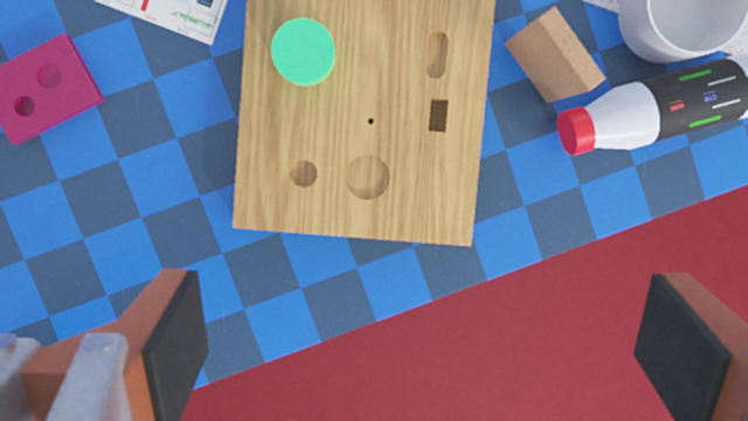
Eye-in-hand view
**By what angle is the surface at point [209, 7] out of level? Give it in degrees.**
0 degrees

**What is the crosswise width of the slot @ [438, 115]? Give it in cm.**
1.2 centimeters

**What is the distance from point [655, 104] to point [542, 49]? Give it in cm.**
8.4 centimeters

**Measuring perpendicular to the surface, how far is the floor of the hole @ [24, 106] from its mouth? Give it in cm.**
0.6 centimeters

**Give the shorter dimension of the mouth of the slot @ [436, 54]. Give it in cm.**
1.3 centimeters

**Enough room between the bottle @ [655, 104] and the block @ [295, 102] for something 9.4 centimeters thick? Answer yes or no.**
No

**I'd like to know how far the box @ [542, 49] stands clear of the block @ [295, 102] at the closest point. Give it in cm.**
1.4 centimeters

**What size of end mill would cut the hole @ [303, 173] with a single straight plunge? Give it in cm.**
1.8 centimeters

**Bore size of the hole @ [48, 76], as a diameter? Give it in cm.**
1.5 centimeters

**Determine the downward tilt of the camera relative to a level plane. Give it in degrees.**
84 degrees

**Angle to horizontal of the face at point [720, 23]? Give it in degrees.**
88 degrees

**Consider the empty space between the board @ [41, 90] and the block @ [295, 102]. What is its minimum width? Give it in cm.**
9.4 centimeters

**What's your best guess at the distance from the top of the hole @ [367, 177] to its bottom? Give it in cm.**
0.4 centimeters

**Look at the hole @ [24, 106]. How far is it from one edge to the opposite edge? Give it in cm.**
1.4 centimeters

